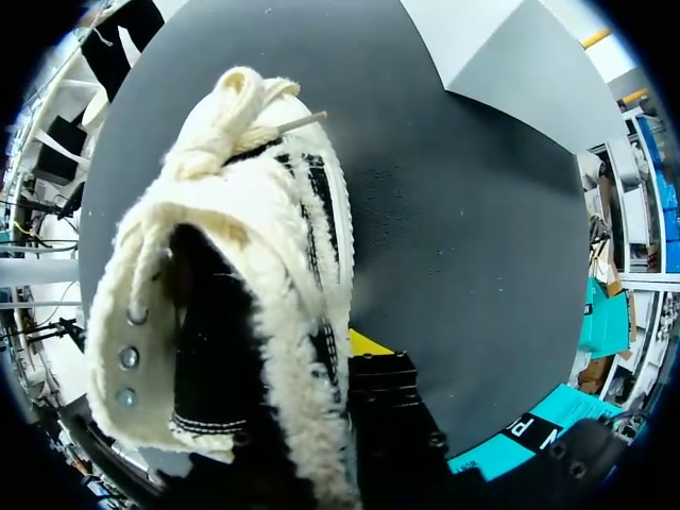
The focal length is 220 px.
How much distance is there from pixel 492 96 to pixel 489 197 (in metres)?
0.112

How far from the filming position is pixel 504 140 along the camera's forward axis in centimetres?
15.9

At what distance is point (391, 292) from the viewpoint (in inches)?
5.55

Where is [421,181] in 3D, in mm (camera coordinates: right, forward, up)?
(56, 146, 51)

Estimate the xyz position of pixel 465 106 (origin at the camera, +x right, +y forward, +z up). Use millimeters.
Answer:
(117, 154, 139)

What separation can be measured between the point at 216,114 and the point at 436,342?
18.5cm

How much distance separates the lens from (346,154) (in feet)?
0.457

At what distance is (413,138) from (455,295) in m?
0.121

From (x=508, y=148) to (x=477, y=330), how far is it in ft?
0.583

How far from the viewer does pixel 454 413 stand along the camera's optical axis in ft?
0.478

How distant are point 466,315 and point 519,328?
0.078m

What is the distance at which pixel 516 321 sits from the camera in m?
0.155

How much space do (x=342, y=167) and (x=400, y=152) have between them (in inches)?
1.73

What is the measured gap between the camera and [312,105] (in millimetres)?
137

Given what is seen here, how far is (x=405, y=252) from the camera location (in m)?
0.143

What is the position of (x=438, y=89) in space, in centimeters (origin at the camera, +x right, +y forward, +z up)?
(8.8, 15.1, 15.1)

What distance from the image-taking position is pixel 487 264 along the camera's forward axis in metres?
0.151

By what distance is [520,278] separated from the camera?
0.511ft
